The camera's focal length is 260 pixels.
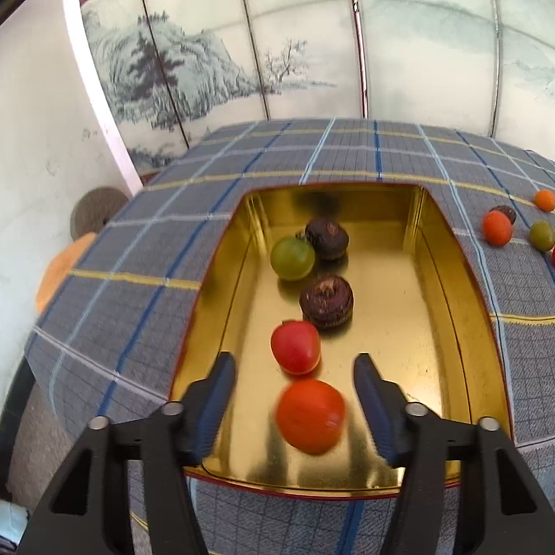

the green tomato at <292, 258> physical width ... 1.4 in
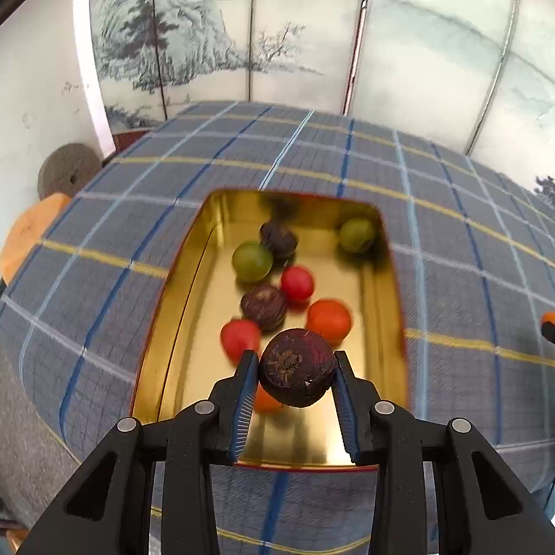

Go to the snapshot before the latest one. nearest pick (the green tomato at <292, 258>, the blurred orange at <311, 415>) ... the blurred orange
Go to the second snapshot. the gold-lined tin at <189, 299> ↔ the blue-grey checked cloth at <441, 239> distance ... 12.2 in
